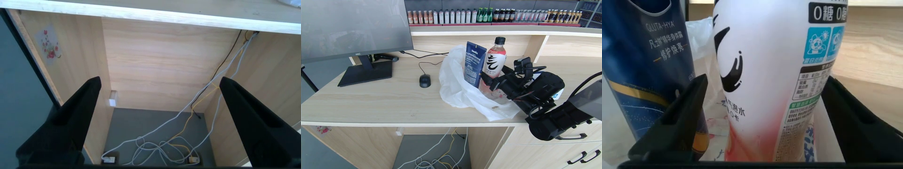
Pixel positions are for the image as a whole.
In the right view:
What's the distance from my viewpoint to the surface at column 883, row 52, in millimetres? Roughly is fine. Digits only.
313
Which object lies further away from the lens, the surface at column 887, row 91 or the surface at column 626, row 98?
surface at column 887, row 91
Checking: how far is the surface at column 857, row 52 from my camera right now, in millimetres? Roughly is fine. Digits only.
333
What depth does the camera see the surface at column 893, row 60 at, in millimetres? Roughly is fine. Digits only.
309
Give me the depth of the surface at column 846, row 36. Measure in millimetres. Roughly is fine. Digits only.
334
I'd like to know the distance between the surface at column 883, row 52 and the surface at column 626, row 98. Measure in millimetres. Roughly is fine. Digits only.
416
